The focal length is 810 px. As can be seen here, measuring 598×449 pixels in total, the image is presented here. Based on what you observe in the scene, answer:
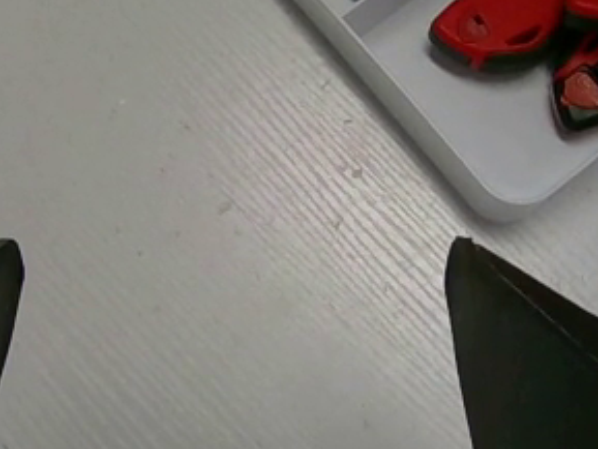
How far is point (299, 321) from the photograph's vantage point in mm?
323

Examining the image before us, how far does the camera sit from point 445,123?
0.332 m

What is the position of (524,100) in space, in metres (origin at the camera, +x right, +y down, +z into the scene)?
(0.091, -0.051, 0.330)

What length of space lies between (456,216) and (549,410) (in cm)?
22.9

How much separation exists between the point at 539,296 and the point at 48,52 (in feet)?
0.967

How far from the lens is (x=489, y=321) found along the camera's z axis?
0.127 metres

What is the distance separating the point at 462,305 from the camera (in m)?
0.143

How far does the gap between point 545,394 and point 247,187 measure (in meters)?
0.242

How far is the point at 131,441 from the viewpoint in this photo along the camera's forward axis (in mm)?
319

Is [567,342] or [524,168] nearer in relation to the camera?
[567,342]

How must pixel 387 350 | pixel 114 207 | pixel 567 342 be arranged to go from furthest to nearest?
pixel 114 207
pixel 387 350
pixel 567 342

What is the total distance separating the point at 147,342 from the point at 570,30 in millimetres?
208

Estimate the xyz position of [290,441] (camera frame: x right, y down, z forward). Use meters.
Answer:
(-0.003, 0.082, 0.314)

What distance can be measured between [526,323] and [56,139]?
0.279m

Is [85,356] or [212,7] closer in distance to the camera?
[85,356]

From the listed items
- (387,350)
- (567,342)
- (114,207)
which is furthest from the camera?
(114,207)

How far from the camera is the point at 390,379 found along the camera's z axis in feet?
1.037

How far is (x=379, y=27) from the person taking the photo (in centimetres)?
34.1

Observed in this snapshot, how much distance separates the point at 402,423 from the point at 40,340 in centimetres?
14.8

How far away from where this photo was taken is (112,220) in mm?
338

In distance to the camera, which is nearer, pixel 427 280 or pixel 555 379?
pixel 555 379

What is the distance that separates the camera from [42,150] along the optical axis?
0.347 metres

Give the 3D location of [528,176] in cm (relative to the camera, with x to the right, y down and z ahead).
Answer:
(9.1, -1.9, 32.4)
